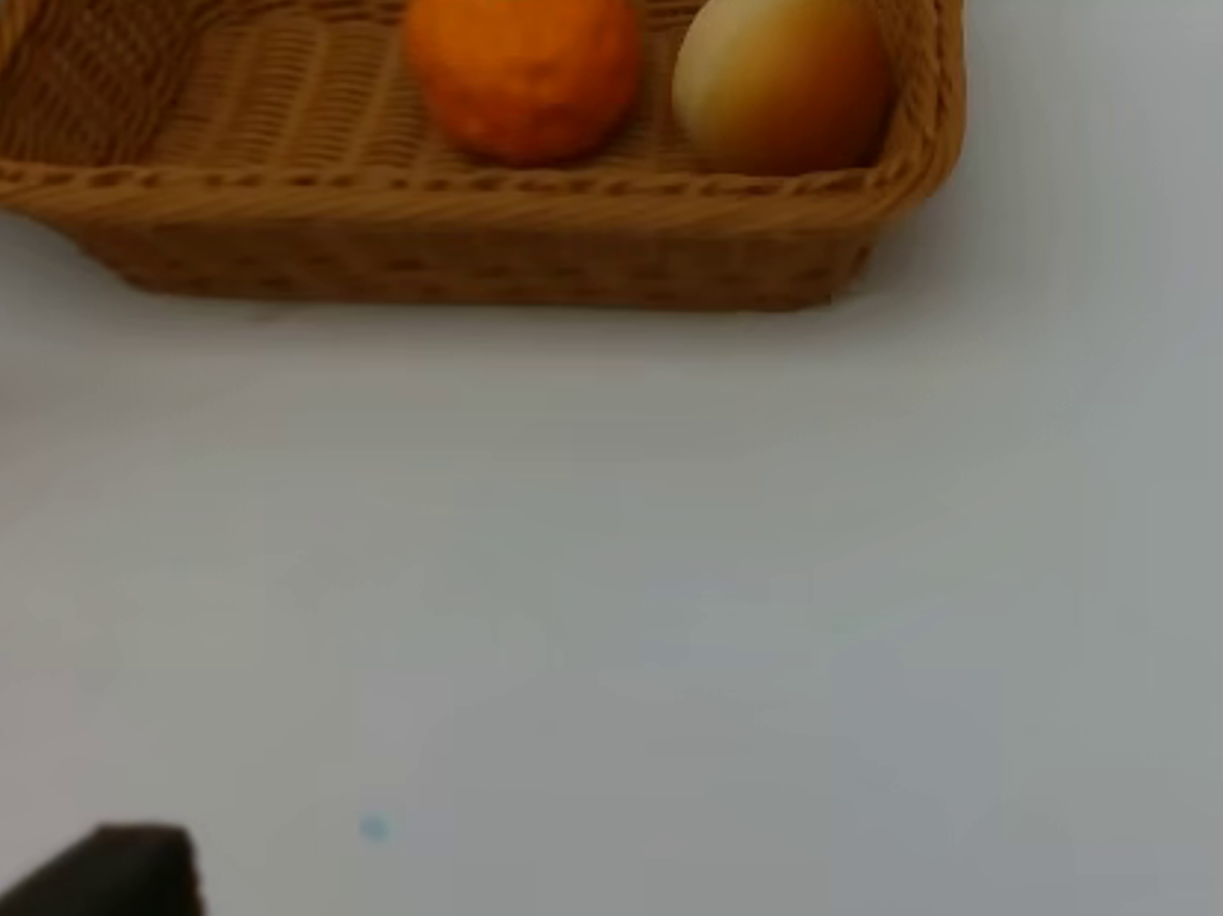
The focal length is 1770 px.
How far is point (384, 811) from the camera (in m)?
0.435
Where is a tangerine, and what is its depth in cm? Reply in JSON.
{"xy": [520, 33], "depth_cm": 55.7}
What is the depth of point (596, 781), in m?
0.439
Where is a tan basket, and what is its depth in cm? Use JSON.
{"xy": [187, 92], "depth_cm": 62.7}
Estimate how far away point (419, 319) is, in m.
0.559
